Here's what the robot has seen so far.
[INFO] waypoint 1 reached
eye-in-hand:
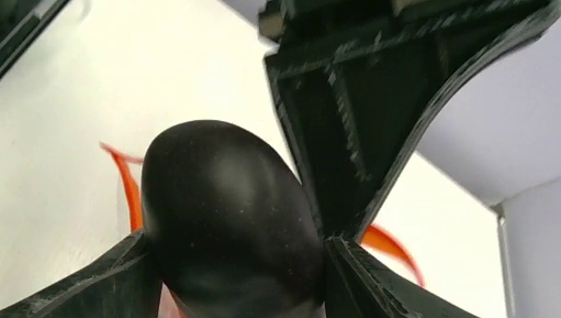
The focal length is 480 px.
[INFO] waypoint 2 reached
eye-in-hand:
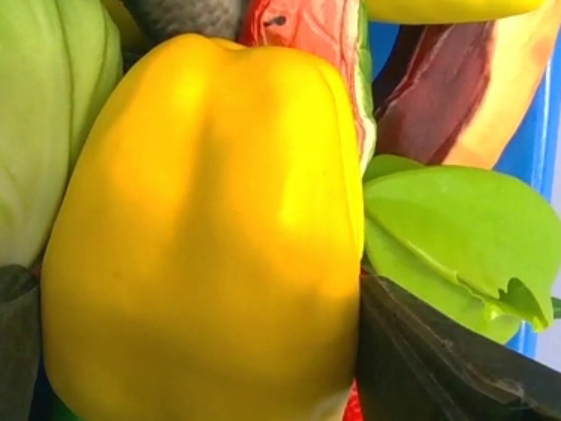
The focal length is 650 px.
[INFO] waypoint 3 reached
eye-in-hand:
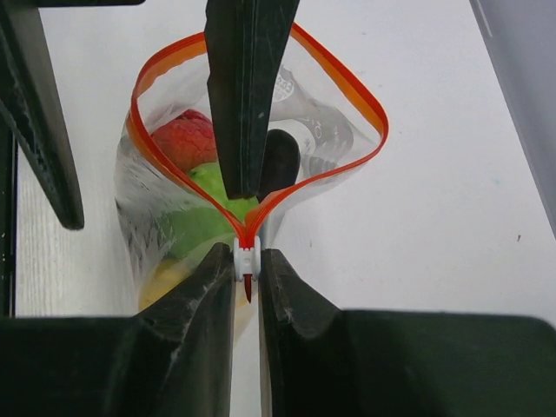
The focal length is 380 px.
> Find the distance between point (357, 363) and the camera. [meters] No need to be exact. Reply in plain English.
0.03 m from the camera.
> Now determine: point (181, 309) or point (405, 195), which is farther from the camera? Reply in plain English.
point (405, 195)
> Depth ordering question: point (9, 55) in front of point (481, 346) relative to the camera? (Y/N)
N
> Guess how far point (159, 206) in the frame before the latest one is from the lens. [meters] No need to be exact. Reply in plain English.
Its depth is about 0.12 m.
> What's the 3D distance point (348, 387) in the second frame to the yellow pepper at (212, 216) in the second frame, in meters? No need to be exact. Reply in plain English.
About 0.05 m.
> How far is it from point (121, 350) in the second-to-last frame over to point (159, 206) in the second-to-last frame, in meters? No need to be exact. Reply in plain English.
approx 0.03 m
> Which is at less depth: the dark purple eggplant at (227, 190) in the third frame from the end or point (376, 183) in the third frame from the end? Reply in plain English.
Looks like the dark purple eggplant at (227, 190) in the third frame from the end.
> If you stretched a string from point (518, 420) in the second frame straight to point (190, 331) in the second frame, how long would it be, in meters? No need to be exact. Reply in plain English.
That's roughly 0.07 m.
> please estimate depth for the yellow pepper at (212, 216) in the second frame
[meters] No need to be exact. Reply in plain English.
It's roughly 0.12 m from the lens.
